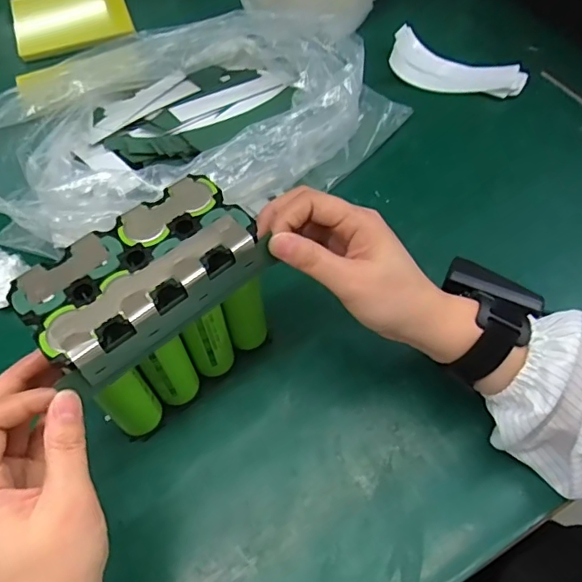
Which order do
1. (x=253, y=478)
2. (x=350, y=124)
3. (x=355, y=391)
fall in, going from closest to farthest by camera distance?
(x=253, y=478) < (x=355, y=391) < (x=350, y=124)

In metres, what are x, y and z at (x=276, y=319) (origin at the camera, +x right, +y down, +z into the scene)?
(-0.012, 0.024, 0.425)

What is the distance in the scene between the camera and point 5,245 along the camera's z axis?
1.528 feet

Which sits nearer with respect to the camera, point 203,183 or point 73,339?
point 73,339

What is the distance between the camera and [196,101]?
533 millimetres

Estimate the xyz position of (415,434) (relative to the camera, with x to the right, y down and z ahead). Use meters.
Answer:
(0.092, 0.105, 0.377)

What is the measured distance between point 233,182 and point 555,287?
0.294 metres

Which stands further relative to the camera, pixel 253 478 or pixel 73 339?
pixel 253 478

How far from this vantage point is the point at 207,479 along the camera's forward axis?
370mm

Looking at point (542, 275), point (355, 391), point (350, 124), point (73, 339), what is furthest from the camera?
point (350, 124)

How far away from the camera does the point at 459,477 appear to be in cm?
35.9

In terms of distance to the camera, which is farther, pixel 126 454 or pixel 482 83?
pixel 482 83

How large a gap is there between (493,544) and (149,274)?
0.282 meters

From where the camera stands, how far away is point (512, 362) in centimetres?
32.5

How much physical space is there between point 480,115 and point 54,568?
536 mm

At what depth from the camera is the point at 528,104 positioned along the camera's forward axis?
0.554 metres

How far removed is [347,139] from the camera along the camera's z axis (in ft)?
1.670

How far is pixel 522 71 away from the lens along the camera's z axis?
562mm

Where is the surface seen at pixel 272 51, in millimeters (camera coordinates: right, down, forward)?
(-19, -247, 530)

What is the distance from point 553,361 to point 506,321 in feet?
0.116

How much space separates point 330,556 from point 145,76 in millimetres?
461

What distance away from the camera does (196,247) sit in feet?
0.977

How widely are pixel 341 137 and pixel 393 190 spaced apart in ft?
0.237
